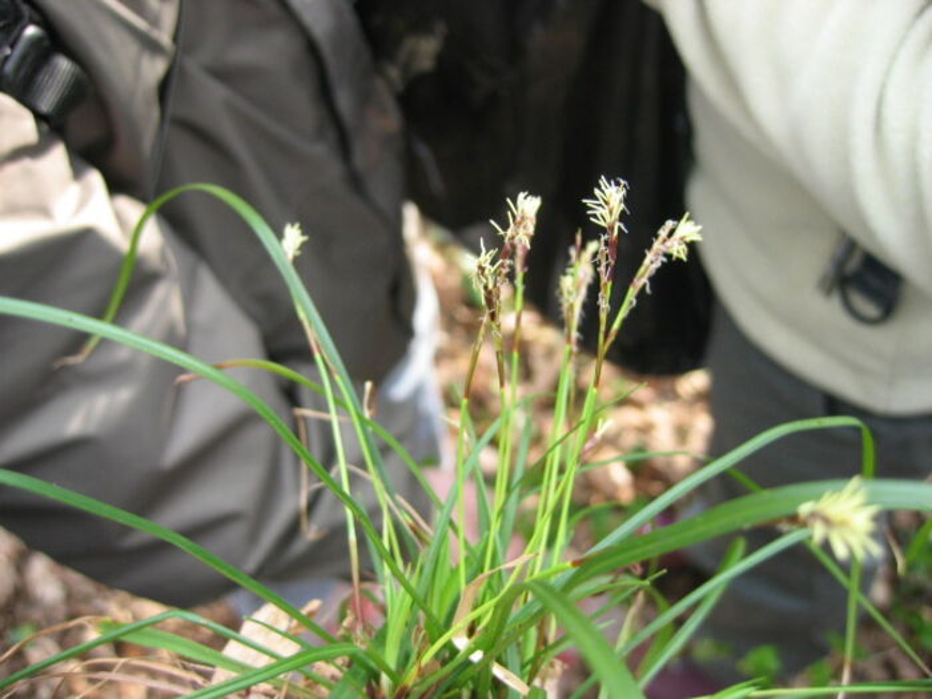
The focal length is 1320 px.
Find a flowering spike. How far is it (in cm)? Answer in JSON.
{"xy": [843, 521], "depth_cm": 22.3}
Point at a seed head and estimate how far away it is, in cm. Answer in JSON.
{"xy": [575, 286], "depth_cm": 30.2}
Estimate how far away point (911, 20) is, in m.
0.362
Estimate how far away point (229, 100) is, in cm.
42.4
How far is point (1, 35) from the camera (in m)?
0.348
